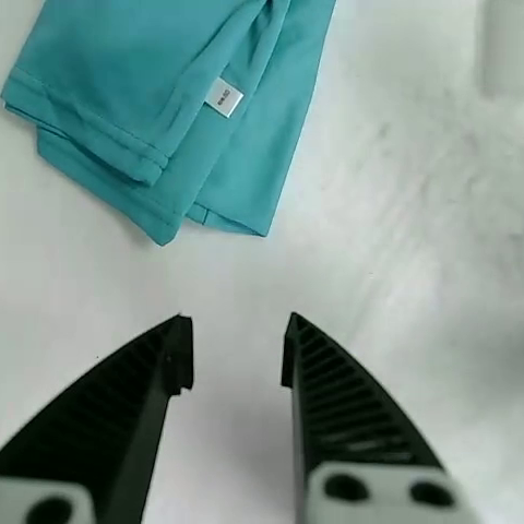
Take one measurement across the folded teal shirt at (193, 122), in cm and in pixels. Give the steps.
Actual size ≈ 14.5 cm
Edges: (32, 122), (304, 122)
Size in the image = 304 − 32 = 272 px
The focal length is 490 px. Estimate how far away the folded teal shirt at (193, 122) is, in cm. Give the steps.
Depth = focal length × actual size / size in the image = 490 × 14.5 / 272 = 26.1 cm
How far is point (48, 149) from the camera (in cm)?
27.4
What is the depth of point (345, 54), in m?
0.25
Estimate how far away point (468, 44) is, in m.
0.24
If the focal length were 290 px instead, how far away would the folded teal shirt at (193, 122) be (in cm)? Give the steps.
Depth = focal length × actual size / size in the image = 290 × 14.5 / 272 = 15.5 cm
